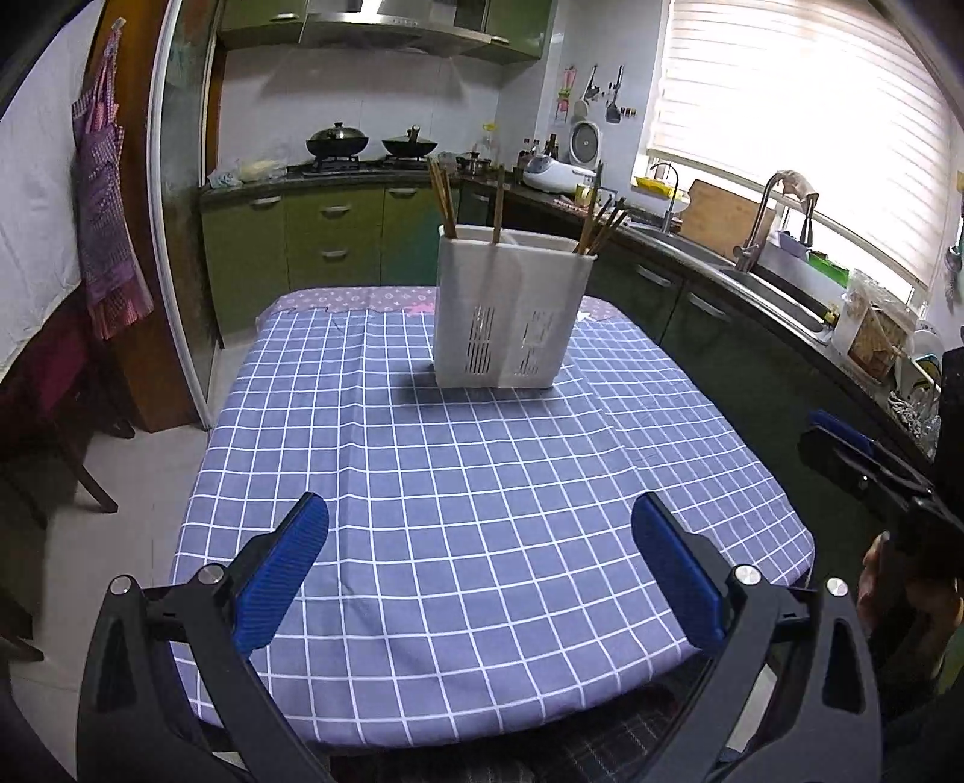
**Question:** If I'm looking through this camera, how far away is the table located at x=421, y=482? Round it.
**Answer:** 0.29 meters.

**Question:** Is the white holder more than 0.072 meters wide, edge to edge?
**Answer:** Yes.

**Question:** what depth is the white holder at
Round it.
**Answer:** 0.34 meters.

